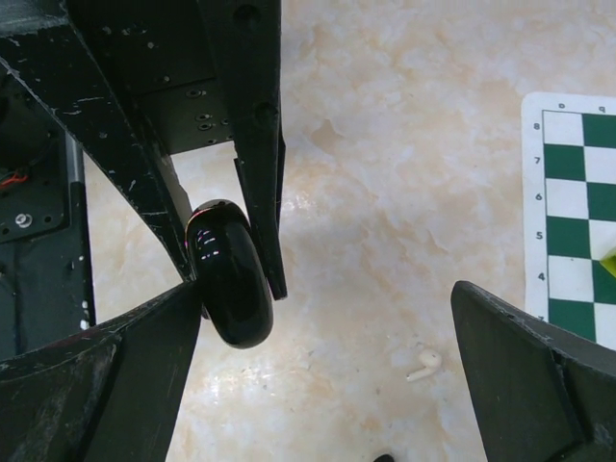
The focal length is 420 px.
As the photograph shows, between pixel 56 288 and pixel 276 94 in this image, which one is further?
pixel 56 288

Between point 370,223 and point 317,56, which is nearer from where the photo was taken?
point 370,223

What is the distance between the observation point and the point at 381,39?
1.455 ft

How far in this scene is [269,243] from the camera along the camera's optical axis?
163mm

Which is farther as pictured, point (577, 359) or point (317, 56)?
point (317, 56)

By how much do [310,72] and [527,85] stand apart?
0.222 m

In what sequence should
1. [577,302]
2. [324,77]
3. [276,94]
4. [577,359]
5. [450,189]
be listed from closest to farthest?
[577,359], [276,94], [577,302], [450,189], [324,77]

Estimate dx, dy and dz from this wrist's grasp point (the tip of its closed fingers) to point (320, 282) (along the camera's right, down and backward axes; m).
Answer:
(0.004, 0.023, -0.214)

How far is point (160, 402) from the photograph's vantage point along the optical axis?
115mm

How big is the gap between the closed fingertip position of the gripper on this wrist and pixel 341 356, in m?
0.209

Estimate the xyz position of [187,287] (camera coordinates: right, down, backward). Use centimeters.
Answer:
(-3.9, 1.9, -14.0)

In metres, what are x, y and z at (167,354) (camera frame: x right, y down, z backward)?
(-0.039, 0.035, -0.121)

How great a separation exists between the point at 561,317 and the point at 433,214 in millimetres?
135

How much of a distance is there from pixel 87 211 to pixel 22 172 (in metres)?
0.072

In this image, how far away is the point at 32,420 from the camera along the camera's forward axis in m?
0.068

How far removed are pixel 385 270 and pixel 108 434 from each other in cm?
29.0

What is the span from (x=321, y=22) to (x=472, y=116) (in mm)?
198

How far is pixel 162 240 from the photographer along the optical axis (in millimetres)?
158

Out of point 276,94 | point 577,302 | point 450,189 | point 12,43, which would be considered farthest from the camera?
point 450,189

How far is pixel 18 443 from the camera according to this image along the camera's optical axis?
65mm

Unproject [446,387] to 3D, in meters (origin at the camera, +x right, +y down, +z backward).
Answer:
(0.110, 0.124, -0.321)

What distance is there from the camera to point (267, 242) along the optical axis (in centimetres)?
16.2

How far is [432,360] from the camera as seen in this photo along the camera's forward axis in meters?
0.317

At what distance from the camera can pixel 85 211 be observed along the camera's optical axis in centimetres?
42.1

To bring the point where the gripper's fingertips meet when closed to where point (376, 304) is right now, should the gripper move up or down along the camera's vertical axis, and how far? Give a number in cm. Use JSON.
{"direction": "down", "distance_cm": 4.1}

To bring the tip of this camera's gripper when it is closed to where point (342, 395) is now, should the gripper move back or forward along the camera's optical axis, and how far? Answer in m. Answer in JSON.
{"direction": "forward", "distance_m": 0.181}

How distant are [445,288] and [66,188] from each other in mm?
369
